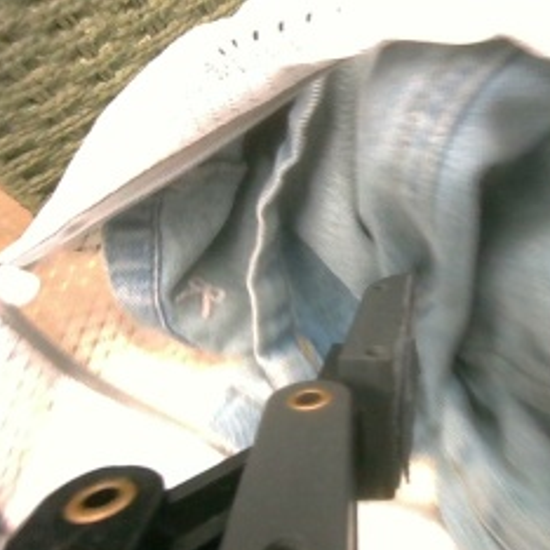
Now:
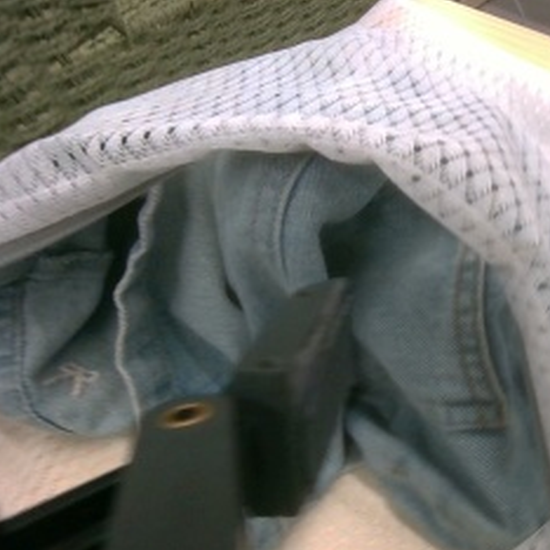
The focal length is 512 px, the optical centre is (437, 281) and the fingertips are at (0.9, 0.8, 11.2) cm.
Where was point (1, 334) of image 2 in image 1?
[140, 247]
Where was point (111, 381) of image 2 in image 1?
[237, 303]
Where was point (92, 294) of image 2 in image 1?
[224, 209]
